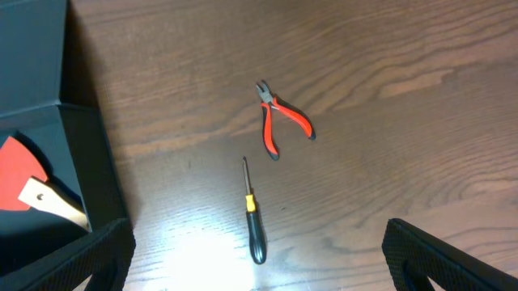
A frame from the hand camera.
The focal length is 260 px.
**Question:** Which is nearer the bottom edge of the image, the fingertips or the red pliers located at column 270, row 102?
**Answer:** the fingertips

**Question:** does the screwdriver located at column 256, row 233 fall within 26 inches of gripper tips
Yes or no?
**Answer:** yes

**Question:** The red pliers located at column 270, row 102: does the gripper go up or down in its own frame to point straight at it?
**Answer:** down

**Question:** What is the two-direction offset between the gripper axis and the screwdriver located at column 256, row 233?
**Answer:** 0.1 inches left, 7.7 inches down

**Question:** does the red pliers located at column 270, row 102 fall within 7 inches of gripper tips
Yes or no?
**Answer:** no

